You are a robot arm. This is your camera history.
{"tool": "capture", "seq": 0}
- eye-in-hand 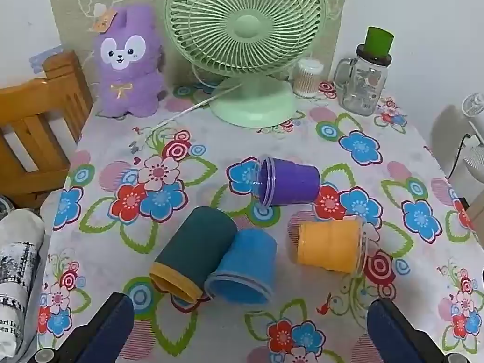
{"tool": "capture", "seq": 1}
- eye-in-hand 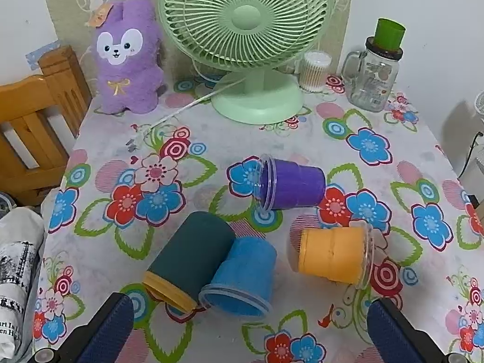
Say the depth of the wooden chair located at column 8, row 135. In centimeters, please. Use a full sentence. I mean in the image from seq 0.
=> The camera is separated from the wooden chair located at column 8, row 135 by 55.2 centimeters.
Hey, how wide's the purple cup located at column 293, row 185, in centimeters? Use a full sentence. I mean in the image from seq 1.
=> The real width of the purple cup located at column 293, row 185 is roughly 6.0 centimeters.
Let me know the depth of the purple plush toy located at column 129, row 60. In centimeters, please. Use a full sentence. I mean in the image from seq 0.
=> Looking through the camera, the purple plush toy located at column 129, row 60 is about 43.4 centimeters away.
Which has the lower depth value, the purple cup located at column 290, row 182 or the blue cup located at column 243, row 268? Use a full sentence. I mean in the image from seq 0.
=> In the depth comparison of the purple cup located at column 290, row 182 and the blue cup located at column 243, row 268, the closer one is the blue cup.
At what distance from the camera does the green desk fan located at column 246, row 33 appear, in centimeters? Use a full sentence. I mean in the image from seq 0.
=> The picture puts the green desk fan located at column 246, row 33 at a depth of 32.0 centimeters.
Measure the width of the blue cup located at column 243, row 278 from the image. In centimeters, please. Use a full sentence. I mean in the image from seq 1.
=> For the blue cup located at column 243, row 278, the width is 6.1 centimeters.
